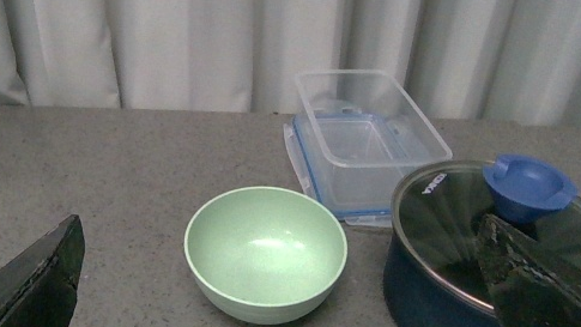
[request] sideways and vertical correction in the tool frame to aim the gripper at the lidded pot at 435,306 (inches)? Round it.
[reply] It's 5 inches to the right and 8 inches down.
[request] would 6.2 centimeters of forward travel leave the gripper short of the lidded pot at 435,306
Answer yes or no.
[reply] yes
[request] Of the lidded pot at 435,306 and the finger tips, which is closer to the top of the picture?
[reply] The finger tips are nearer the top of the picture than the lidded pot at 435,306.
